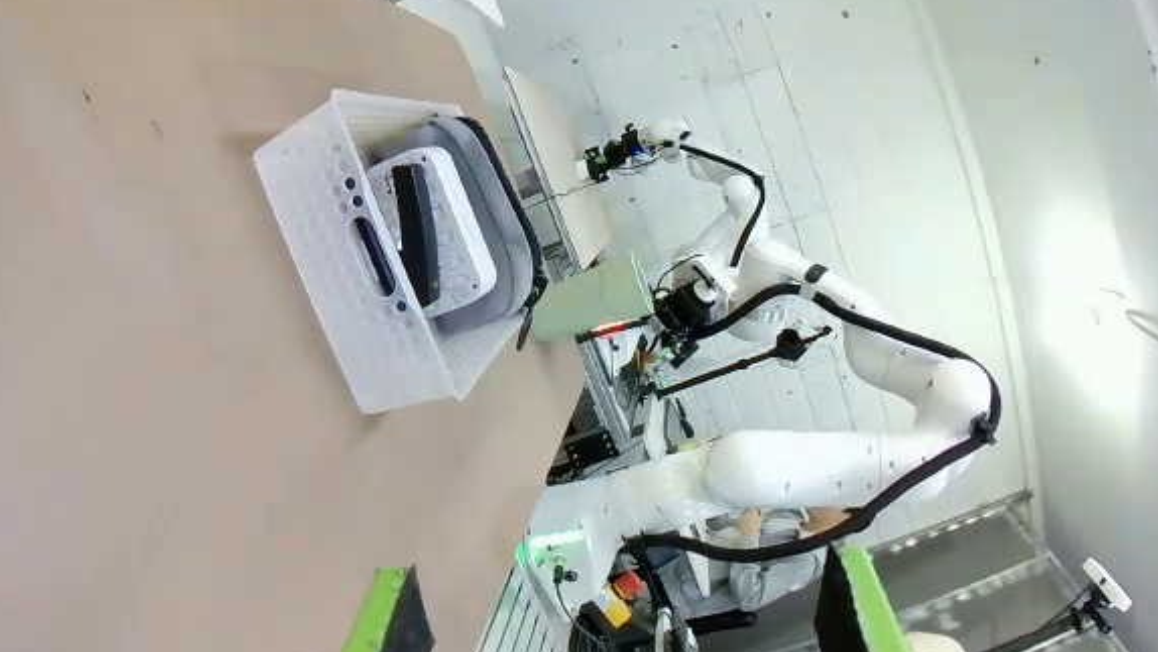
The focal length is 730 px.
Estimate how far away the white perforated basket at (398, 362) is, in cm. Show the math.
Actual span ≈ 20.8 cm
Opposite edges: (343, 91), (433, 399)
Span in pixels = √((433 − 343)² + (399 − 91)²) = 321 px
Depth = focal length × actual span ÷ span in pixels = 730 × 20.8 ÷ 321 = 47.3 cm
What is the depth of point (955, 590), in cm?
352.8
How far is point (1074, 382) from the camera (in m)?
2.838
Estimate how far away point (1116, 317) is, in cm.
230.0
